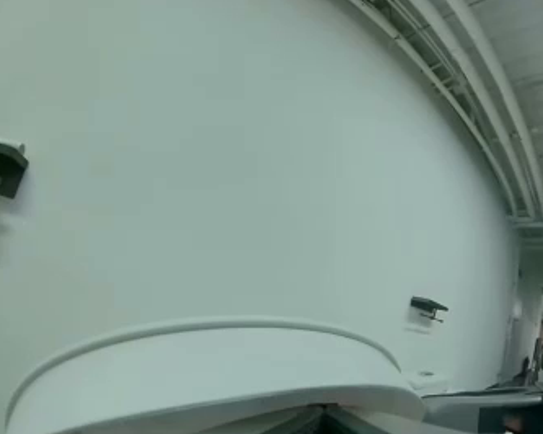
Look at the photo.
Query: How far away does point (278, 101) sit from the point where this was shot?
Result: 894 mm.
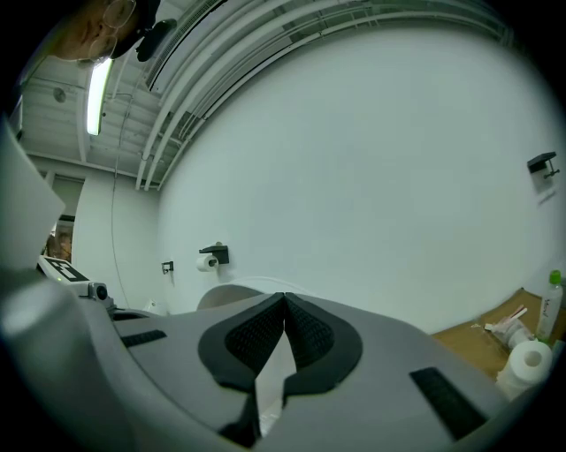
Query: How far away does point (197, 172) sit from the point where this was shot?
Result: 1033 mm.
